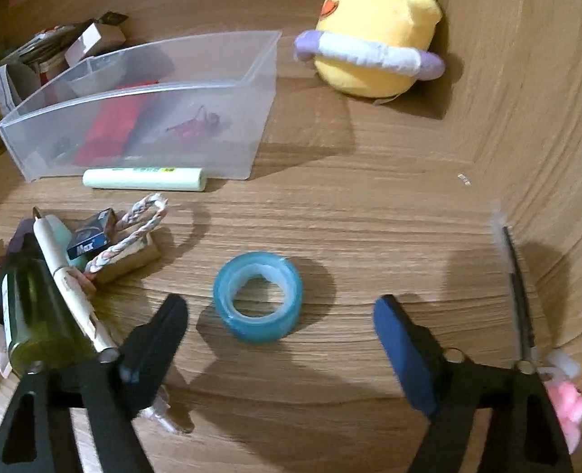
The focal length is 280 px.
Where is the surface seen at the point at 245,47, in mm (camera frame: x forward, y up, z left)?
(236, 193, 45)

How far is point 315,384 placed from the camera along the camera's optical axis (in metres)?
0.107

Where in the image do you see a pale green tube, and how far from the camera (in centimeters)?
[144,178], 17.1 centimeters

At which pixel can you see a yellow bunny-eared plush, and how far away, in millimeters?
[375,35], 188 millimeters

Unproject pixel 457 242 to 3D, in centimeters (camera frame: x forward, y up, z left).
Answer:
(15.5, -0.5, -10.6)

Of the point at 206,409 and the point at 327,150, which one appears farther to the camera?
the point at 327,150

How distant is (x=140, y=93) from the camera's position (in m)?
0.130

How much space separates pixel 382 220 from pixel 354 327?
0.237 feet

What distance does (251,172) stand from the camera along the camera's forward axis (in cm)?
19.3

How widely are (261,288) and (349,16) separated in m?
0.241

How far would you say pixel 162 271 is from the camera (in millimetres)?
140

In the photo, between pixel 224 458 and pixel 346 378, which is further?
pixel 346 378

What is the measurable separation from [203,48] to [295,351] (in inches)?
11.44

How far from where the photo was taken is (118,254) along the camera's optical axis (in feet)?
0.420

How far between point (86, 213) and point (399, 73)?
275 millimetres

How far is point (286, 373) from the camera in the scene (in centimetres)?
11.0

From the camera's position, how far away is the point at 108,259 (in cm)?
11.8

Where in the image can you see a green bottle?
(38, 310)

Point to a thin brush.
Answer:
(517, 292)

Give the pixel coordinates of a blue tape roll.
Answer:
(260, 295)

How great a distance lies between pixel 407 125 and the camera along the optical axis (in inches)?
9.66

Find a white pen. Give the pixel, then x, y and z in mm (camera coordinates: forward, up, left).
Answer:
(67,280), at (100, -22, 105)

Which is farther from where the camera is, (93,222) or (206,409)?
(93,222)
